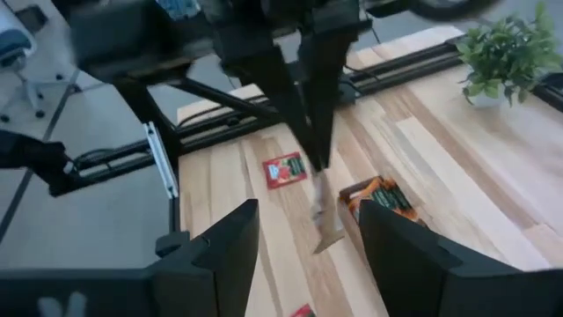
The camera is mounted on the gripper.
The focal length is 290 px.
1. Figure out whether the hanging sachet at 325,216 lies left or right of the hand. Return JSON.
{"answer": "right"}
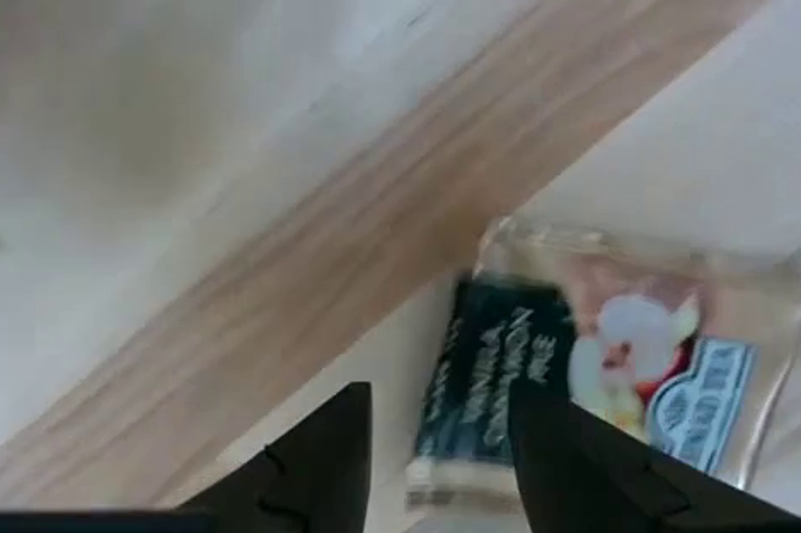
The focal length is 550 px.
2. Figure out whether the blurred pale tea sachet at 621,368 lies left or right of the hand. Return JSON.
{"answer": "right"}
